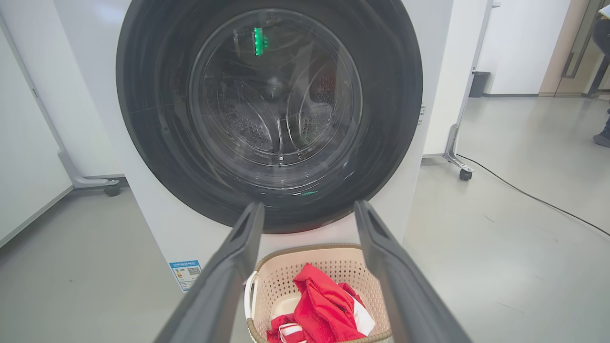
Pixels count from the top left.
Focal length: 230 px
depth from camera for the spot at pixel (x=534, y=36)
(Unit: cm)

245.5 centimeters

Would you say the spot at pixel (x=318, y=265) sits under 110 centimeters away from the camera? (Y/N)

Y

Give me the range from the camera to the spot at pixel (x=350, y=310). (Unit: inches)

16.8 inches

